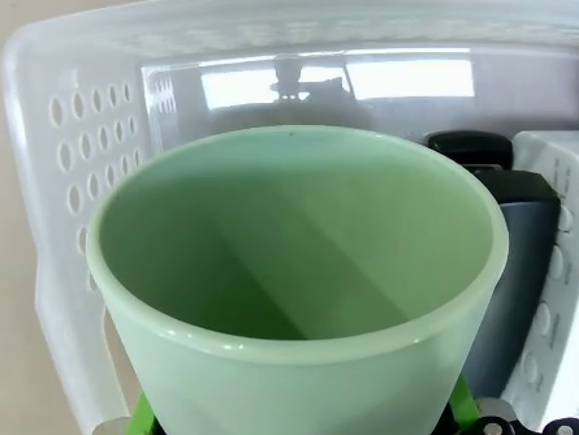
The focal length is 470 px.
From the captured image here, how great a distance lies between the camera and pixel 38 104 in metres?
0.10

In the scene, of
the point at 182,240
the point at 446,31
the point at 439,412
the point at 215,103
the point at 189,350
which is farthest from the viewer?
the point at 215,103

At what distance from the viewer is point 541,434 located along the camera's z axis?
0.314 ft

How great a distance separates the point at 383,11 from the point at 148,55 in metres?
0.09

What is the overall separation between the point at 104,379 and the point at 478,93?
6.66 inches

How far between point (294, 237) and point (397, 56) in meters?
0.08

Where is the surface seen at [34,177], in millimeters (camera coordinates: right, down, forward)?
(-63, -10, 105)

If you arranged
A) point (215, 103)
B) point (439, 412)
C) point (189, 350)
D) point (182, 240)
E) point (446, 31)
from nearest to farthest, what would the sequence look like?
point (189, 350) → point (439, 412) → point (182, 240) → point (446, 31) → point (215, 103)

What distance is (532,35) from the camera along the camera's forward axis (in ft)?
0.47

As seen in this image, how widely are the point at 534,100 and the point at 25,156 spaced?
0.595 feet

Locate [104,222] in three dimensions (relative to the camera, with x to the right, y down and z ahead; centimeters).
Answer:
(-3.8, 0.1, 9.3)

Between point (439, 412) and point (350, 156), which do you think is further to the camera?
point (350, 156)

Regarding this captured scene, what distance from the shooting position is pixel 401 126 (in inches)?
6.94

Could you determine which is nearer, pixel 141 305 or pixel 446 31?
pixel 141 305

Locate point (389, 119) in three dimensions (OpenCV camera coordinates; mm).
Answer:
(39, -38, 175)

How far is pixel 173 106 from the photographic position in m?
0.17

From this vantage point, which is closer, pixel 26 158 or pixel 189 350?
pixel 189 350

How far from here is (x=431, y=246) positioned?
0.12 m

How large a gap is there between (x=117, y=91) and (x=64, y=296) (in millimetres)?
71

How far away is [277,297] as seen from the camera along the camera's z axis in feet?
0.48

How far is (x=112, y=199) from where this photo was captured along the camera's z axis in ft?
0.32

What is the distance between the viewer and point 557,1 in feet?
0.30

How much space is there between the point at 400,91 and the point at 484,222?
0.09 m
